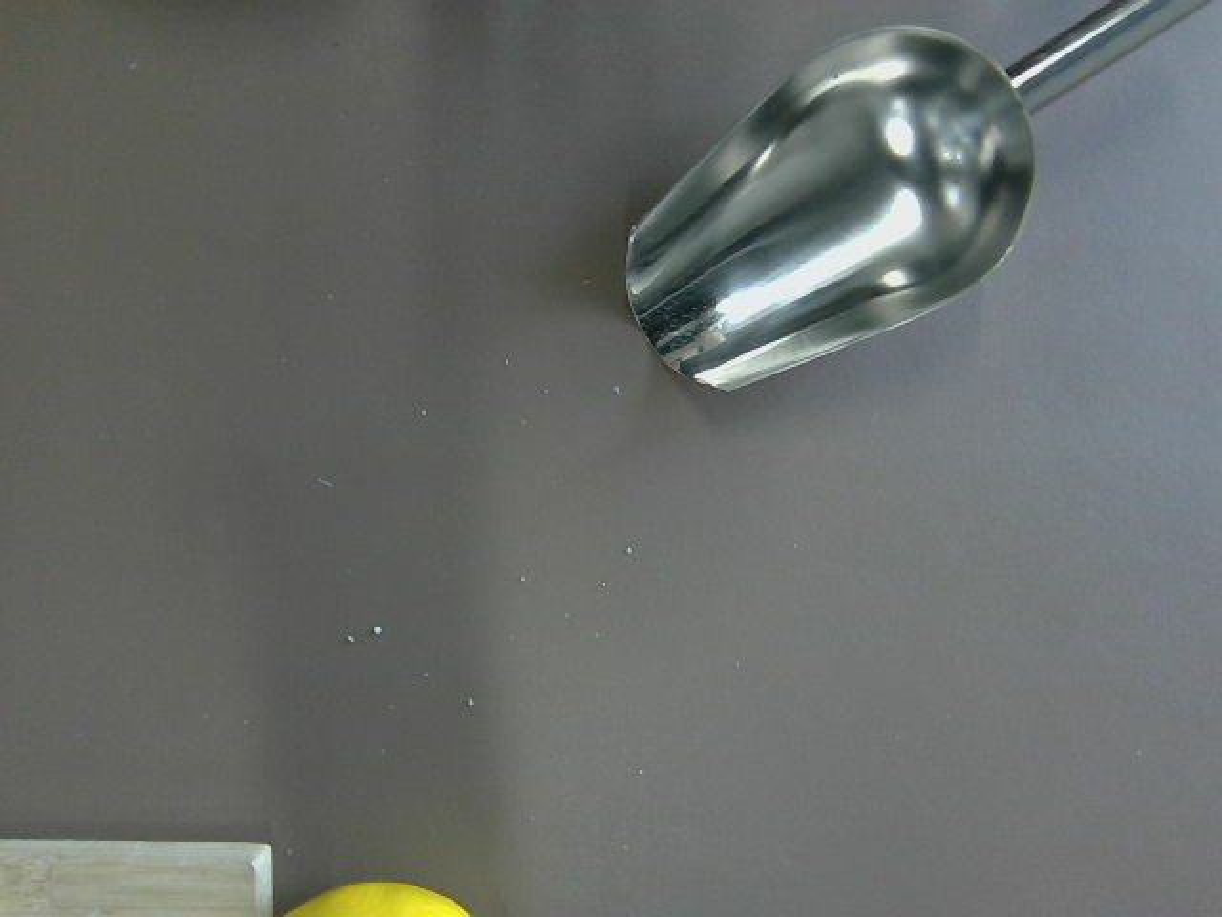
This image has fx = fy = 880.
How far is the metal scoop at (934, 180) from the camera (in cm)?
30.6
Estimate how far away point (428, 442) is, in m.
0.343
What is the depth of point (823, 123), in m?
0.313
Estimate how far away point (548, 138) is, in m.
0.342
